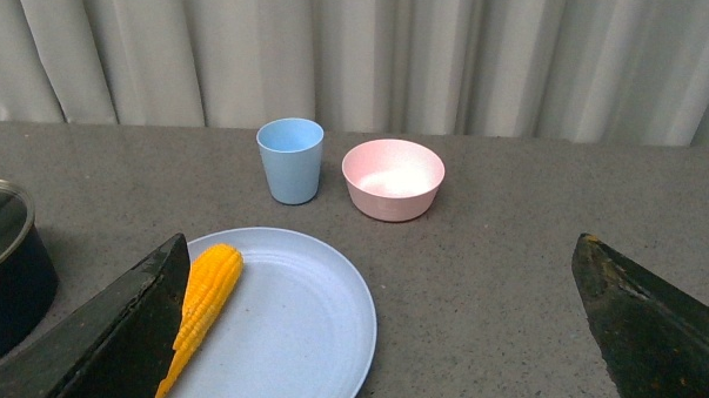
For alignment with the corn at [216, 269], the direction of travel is left.
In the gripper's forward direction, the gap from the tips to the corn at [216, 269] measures 0.226 meters.
